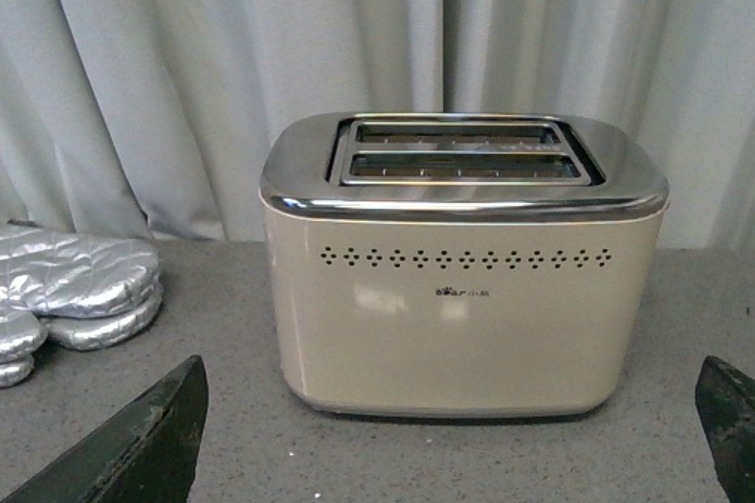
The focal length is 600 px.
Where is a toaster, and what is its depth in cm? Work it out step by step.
Position in the image: (458, 257)
Opposite edges: (270, 265), (649, 265)
Size in pixels = 649 − 270 = 379 px
True size ≈ 23.0 cm
Depth = focal length × true size ÷ size in pixels = 600 × 23.0 ÷ 379 = 36.4 cm
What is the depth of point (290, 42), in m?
0.523
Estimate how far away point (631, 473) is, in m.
0.390
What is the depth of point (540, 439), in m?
0.413
